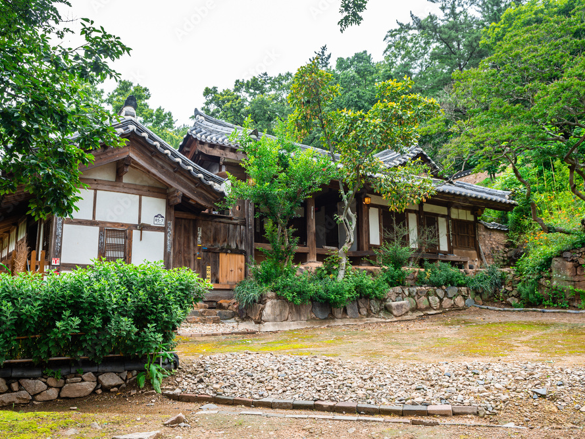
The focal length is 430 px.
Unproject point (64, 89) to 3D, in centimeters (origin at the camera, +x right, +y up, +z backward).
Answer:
(-298, 169, -556)

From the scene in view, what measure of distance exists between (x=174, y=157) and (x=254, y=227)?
15.1 feet

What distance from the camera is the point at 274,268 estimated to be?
13193mm

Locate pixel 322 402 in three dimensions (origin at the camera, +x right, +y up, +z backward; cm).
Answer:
(37, -222, -526)

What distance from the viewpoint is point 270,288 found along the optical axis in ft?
41.3

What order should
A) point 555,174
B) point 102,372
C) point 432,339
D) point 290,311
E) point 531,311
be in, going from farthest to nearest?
point 555,174 > point 531,311 > point 290,311 > point 432,339 > point 102,372

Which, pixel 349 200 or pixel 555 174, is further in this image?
pixel 555 174

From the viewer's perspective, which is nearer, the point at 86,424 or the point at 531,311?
the point at 86,424

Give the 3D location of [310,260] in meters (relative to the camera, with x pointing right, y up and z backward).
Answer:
(0.66, -1.50, -15.72)

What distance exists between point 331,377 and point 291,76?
34364 mm

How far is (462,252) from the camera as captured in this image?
790 inches

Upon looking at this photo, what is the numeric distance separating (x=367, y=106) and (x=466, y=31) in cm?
1068

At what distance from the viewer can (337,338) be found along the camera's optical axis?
34.2 feet

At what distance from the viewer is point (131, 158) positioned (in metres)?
11.8

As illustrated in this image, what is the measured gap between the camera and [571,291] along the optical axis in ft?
48.3

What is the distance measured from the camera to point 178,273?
6653mm

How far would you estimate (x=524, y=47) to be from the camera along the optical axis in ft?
44.6

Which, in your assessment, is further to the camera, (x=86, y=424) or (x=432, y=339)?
(x=432, y=339)

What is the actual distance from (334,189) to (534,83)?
7.30 metres

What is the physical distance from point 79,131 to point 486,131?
41.9ft

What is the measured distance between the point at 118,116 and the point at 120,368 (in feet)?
11.6

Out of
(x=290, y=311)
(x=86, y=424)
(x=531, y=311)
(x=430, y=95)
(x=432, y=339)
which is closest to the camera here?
(x=86, y=424)

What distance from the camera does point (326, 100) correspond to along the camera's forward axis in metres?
14.0
